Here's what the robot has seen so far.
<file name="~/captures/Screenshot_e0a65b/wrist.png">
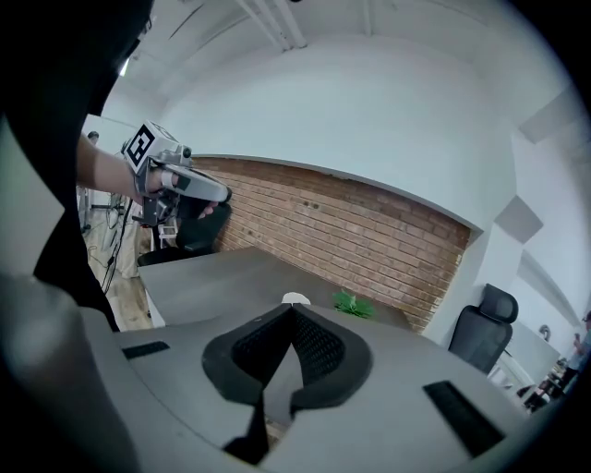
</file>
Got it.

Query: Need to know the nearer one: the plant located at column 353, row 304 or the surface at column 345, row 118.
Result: When the plant located at column 353, row 304 and the surface at column 345, row 118 are compared by distance to the camera, the closer is the plant located at column 353, row 304.
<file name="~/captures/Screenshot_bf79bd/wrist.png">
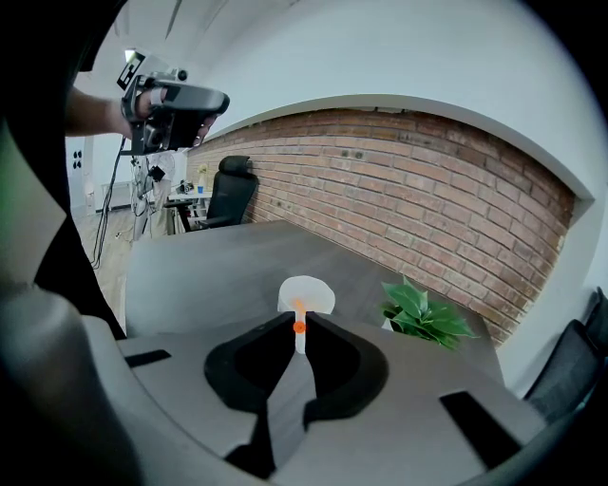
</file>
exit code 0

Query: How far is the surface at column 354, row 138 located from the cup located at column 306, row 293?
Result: Measured in 3D, the distance from the surface at column 354, row 138 to the cup located at column 306, row 293 is 69.7cm.
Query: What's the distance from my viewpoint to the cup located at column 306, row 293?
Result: Looking through the camera, the cup located at column 306, row 293 is about 26.5cm away.
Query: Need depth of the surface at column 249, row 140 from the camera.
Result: From where the picture was taken, the surface at column 249, row 140 is about 103.4cm away.
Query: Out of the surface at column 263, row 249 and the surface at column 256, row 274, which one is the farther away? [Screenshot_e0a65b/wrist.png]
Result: For the surface at column 263, row 249 versus the surface at column 256, row 274, the deeper object is the surface at column 263, row 249.
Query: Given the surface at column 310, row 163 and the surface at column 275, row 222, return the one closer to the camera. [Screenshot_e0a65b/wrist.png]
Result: Of the surface at column 275, row 222 and the surface at column 310, row 163, the one nearer the lens is the surface at column 310, row 163.
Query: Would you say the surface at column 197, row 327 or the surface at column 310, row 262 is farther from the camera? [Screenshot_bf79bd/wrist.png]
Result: Of the two, the surface at column 197, row 327 and the surface at column 310, row 262, the farther is the surface at column 310, row 262.
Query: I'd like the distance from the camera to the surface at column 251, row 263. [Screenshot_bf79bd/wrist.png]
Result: Seen from the camera, the surface at column 251, row 263 lies at a depth of 42.8cm.
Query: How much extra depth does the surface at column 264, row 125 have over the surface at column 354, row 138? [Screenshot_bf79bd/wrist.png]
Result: Seen from the camera, the surface at column 264, row 125 lies further off than the surface at column 354, row 138 by about 33.0cm.
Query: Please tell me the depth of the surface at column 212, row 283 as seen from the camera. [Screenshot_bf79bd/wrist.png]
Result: Seen from the camera, the surface at column 212, row 283 lies at a depth of 31.5cm.
